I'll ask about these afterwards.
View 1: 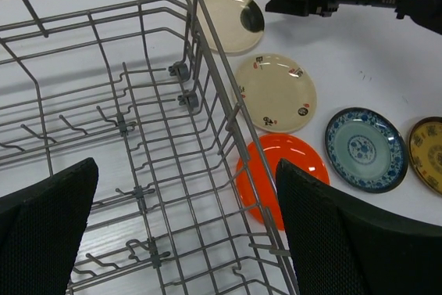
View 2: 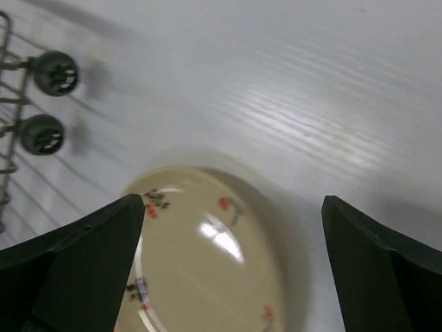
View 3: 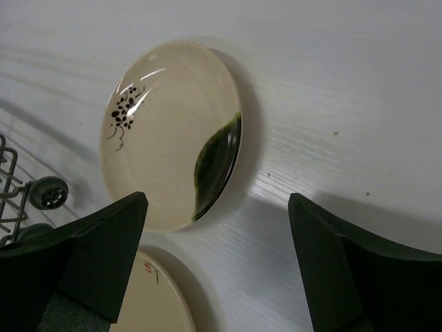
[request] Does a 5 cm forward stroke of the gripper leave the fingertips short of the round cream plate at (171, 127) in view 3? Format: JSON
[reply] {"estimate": true}
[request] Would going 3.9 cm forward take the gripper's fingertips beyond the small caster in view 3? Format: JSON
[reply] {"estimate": false}
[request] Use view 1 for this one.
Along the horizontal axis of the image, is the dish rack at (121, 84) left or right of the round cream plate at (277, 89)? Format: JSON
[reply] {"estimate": "left"}
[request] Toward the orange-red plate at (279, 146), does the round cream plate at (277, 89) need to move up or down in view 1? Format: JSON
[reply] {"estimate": "down"}
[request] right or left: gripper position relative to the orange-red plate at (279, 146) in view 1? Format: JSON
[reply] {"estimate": "left"}
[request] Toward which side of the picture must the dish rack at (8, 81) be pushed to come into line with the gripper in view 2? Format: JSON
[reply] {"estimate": "right"}
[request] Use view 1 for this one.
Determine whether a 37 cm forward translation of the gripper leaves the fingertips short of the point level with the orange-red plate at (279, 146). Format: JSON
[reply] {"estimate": false}
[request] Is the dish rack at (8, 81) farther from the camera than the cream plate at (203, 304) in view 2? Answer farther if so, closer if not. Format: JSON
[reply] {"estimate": "farther"}
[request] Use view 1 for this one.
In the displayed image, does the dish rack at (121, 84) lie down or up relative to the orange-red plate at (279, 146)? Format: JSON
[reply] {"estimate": "up"}
